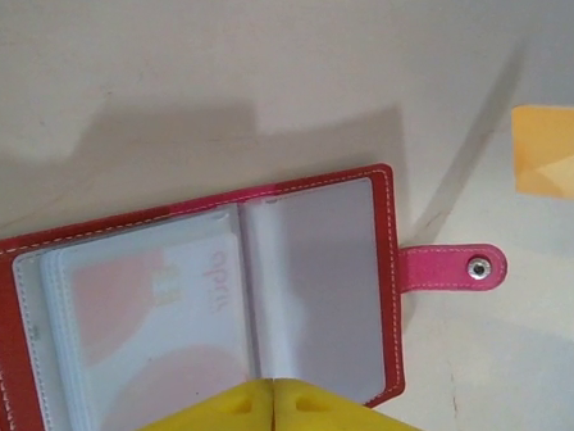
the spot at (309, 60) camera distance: 0.186 metres
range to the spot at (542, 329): 0.333 metres
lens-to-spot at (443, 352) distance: 0.263 metres
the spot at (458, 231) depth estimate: 0.259 metres
